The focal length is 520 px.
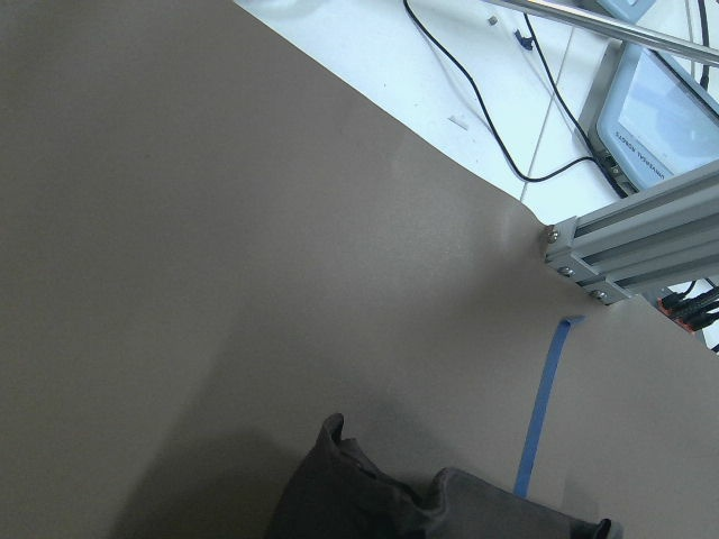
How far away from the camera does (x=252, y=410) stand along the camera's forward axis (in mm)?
258

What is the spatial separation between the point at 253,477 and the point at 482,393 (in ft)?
0.483

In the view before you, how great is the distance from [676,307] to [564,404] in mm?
252

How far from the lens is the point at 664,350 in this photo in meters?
0.408

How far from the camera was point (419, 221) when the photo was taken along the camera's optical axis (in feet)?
1.091

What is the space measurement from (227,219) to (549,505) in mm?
259

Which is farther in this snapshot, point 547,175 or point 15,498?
point 547,175

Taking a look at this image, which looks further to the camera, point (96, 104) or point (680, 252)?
point (680, 252)

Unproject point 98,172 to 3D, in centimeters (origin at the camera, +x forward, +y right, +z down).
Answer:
(25.3, -12.7, -4.9)

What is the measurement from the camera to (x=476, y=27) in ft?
1.856

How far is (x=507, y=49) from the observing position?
1.900ft

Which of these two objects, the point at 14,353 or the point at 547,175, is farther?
the point at 547,175

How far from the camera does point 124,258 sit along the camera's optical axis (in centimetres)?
24.9

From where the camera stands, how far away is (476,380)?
32.2 cm

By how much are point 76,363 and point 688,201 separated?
0.313m

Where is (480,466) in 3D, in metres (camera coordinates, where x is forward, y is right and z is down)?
(0.308, 0.071, 0.114)

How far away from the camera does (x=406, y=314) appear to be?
31.1 centimetres

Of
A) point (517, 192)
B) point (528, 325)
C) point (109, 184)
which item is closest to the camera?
point (109, 184)

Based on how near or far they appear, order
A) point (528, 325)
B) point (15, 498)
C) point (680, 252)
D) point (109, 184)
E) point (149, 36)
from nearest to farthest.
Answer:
point (15, 498)
point (109, 184)
point (149, 36)
point (680, 252)
point (528, 325)

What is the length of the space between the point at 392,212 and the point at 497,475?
0.559ft

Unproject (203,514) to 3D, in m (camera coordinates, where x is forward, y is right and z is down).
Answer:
(0.237, -0.071, 0.110)

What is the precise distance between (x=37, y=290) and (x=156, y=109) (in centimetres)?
10.9

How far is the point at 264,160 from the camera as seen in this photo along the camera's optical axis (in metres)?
0.295
